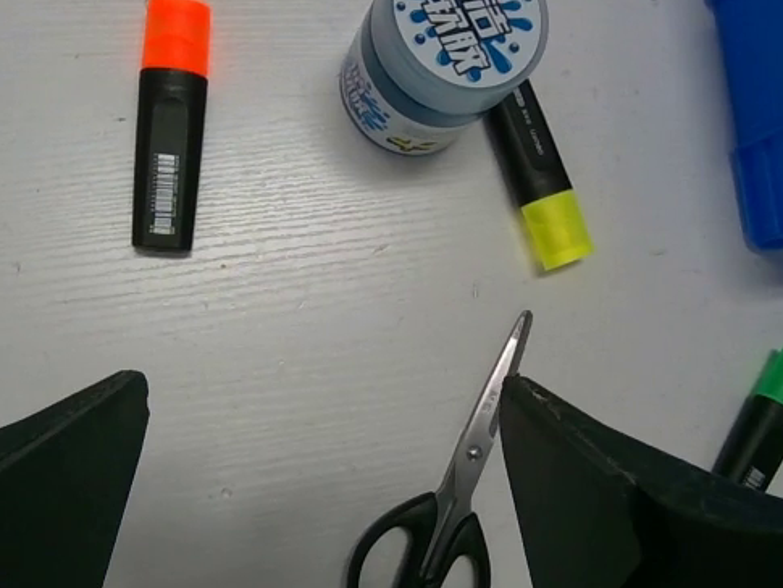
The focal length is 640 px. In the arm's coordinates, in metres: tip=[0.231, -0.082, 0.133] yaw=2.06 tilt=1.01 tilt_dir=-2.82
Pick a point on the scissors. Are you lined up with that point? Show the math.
Scissors: at (439, 520)
Going straight down, the gripper lands at: (258, 386)
Offset right in the picture: about 0.080 m
Offset up in the picture: about -0.060 m
Picture right, in the arm's axes = (cos(yaw), sin(yaw)) = (cos(2.06), sin(2.06)) = (-0.470, 0.883)
Picture up, in the arm's axes = (-sin(yaw), cos(yaw)) = (-0.883, -0.470)
Move = offset right * picture right + offset up * picture up = 0.080 * (-0.470, 0.883) + (-0.060) * (-0.883, -0.470) = (0.015, 0.099) m
Goal = tip + move = (0.231, -0.082) + (0.015, 0.099) = (0.246, 0.017) m
Distance to move = sqrt(0.015^2 + 0.099^2) = 0.100 m
Lined up (within 0.02 m)? 0.100 >= 0.02, so no
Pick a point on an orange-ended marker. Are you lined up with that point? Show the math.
Orange-ended marker: at (173, 68)
Going straight down, the gripper lands at: (258, 386)
Offset right in the picture: about -0.039 m
Offset up in the picture: about 0.126 m
Picture right, in the arm's axes = (cos(yaw), sin(yaw)) = (cos(2.06), sin(2.06)) = (-0.470, 0.883)
Picture up, in the arm's axes = (-sin(yaw), cos(yaw)) = (-0.883, -0.470)
Move = offset right * picture right + offset up * picture up = -0.039 * (-0.470, 0.883) + 0.126 * (-0.883, -0.470) = (-0.093, -0.094) m
Goal = tip + move = (0.231, -0.082) + (-0.093, -0.094) = (0.138, -0.176) m
Distance to move = sqrt((-0.093)^2 + (-0.094)^2) = 0.132 m
Lined up (within 0.02 m)? 0.132 >= 0.02, so no
